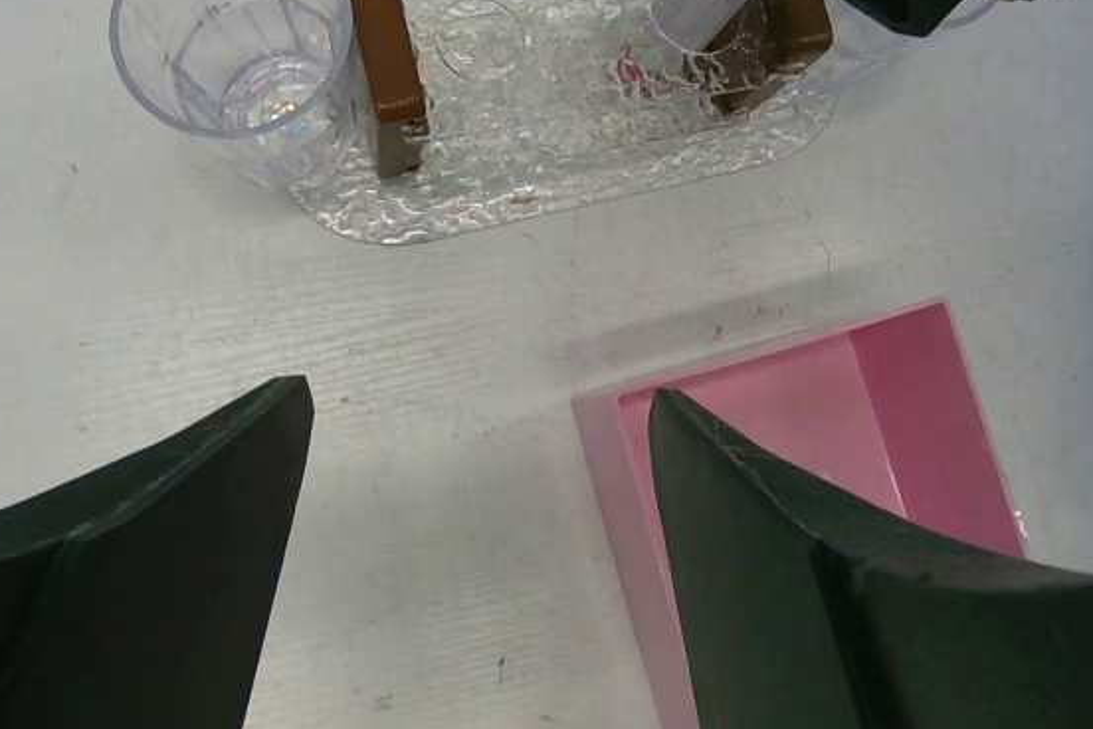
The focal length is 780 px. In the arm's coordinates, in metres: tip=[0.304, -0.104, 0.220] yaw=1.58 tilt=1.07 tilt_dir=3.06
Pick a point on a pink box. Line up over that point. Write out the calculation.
Pink box: at (870, 403)
Going straight down, the gripper lands at: (424, 431)
Gap right in the picture ~ 0.215 m
Gap up in the picture ~ 0.016 m
Picture right, in the arm's axes = (cos(yaw), sin(yaw)) = (cos(1.58), sin(1.58)) = (-0.009, 1.000)
Picture up, in the arm's axes = (-sin(yaw), cos(yaw)) = (-1.000, -0.009)
Move = gap right * picture right + gap up * picture up = 0.215 * (-0.009, 1.000) + 0.016 * (-1.000, -0.009) = (-0.018, 0.215) m
Goal = tip + move = (0.304, -0.104) + (-0.018, 0.215) = (0.286, 0.111) m
Distance to move = sqrt((-0.018)**2 + 0.215**2) = 0.216 m
Lined up to begin with (within 0.02 m)? 0.216 >= 0.02, so no
